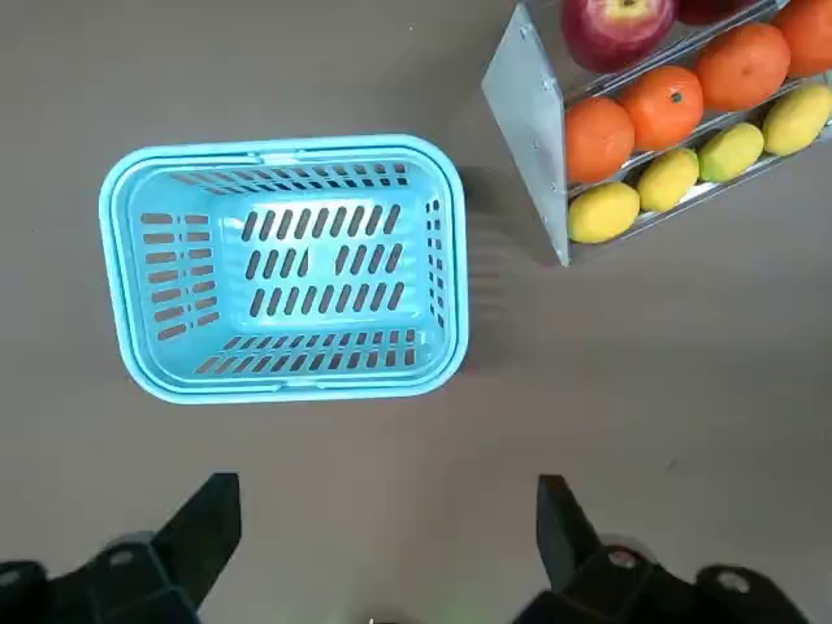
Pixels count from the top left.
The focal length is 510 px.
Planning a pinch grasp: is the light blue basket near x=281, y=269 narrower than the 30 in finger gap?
yes
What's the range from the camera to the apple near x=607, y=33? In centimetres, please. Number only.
34.6
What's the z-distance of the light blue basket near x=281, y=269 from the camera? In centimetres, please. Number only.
62.7
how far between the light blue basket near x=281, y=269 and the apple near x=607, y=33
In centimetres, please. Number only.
43.3
